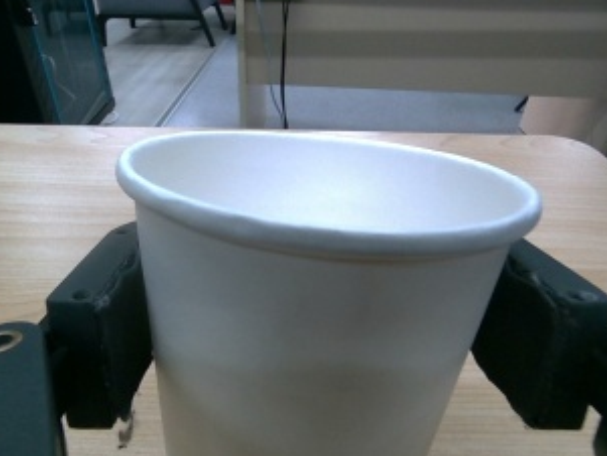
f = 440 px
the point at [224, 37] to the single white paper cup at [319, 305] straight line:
3434 mm.
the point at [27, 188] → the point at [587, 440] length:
283 mm.
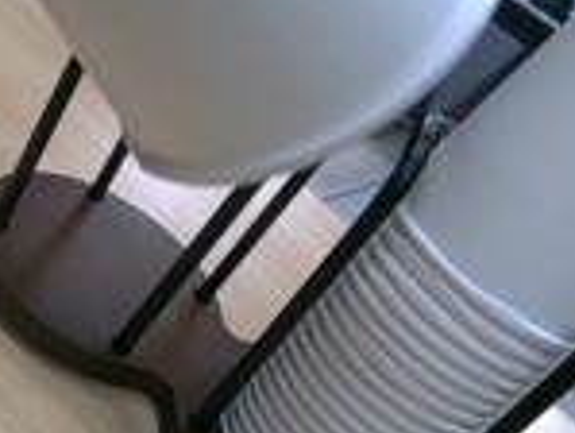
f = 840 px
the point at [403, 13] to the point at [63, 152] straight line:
294 mm.
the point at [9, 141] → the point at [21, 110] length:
36 mm.
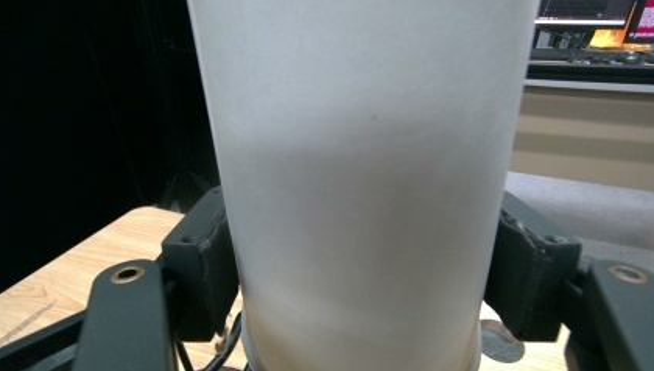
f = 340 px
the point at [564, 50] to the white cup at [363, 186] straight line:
1692 mm.
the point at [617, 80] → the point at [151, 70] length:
1413 mm.
